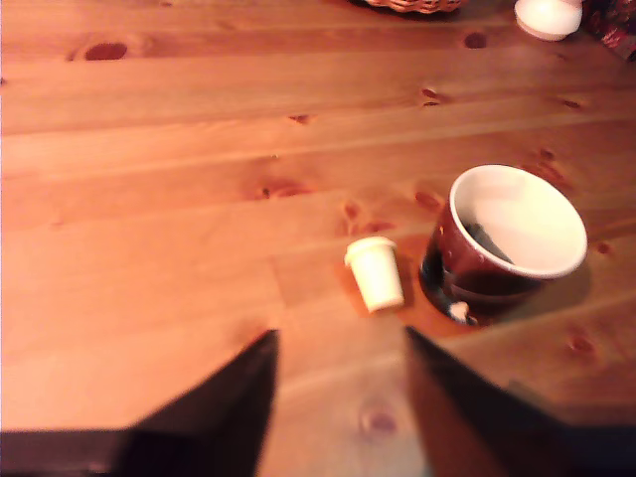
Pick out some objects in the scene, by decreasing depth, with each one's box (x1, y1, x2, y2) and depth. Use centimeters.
- brown ceramic mug: [420, 165, 587, 324]; 31.9 cm
- small white cup: [345, 237, 404, 312]; 28.8 cm

